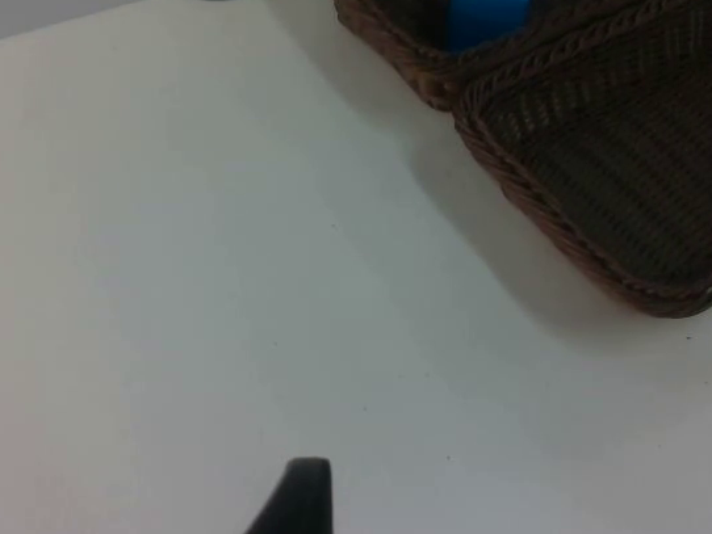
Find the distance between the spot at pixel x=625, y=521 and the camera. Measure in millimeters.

Approx. 406 millimeters.

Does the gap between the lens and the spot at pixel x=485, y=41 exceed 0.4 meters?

Yes.

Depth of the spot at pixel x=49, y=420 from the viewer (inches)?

Approx. 17.3 inches.

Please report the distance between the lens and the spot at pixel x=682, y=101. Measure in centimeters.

Approx. 55.2 centimeters.

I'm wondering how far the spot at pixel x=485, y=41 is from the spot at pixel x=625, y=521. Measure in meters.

Approx. 0.323 meters.

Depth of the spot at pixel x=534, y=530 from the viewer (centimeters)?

Approx. 40.3 centimeters.

